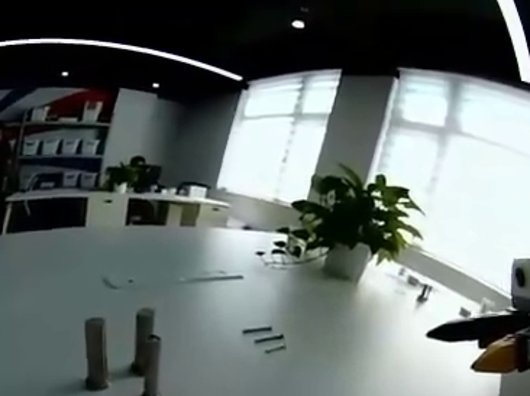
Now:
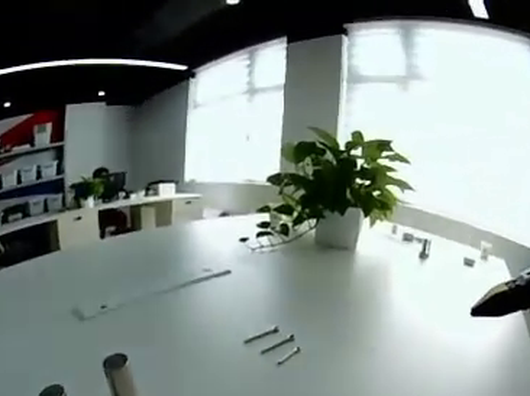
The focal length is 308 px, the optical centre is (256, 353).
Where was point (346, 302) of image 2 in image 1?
[336, 322]
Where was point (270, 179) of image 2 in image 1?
[294, 204]
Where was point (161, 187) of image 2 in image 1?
[193, 189]
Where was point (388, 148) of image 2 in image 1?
[405, 195]
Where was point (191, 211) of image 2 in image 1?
[217, 218]
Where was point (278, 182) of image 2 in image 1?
[301, 209]
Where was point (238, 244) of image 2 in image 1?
[253, 256]
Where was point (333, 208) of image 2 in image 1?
[345, 241]
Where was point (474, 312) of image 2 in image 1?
[428, 335]
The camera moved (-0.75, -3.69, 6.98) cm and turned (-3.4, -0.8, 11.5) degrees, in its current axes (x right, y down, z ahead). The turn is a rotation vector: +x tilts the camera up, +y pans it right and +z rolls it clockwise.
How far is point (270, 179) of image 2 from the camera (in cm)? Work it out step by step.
Match in image 1: (294, 204)
Lens distortion: too large to triangulate
Depth ≈ 77.3 cm
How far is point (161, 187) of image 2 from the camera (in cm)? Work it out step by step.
Match in image 1: (193, 189)
Lens distortion: too large to triangulate
Depth ≈ 324.5 cm
